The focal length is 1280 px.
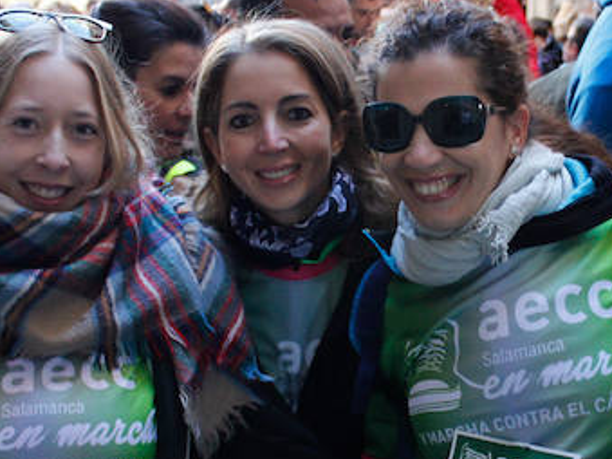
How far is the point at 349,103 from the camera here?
104 inches

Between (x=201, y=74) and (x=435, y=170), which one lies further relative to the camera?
(x=201, y=74)

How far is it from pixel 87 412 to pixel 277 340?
41cm

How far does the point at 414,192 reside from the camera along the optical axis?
2.21 metres

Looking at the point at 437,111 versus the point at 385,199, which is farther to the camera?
the point at 385,199

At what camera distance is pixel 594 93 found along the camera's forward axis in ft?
9.68

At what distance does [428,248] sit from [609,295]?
1.03 ft

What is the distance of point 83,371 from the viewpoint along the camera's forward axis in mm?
2286

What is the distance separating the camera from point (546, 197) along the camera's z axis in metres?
2.15

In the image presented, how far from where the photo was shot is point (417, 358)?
2.21 m

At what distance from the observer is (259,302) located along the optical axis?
2509mm

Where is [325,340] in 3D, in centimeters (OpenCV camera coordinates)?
(4, 21, 241)

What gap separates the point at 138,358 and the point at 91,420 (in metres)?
0.13

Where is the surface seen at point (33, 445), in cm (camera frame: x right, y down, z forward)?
(-46, 37, 224)

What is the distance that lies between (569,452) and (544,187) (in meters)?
0.45

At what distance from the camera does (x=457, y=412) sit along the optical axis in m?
2.14

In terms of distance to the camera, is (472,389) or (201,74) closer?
(472,389)

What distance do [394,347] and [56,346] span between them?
58cm

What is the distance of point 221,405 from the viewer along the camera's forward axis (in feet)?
7.51

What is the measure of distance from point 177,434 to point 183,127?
1328 millimetres

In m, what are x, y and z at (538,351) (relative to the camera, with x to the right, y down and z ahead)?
(0.38, 0.20, 2.09)
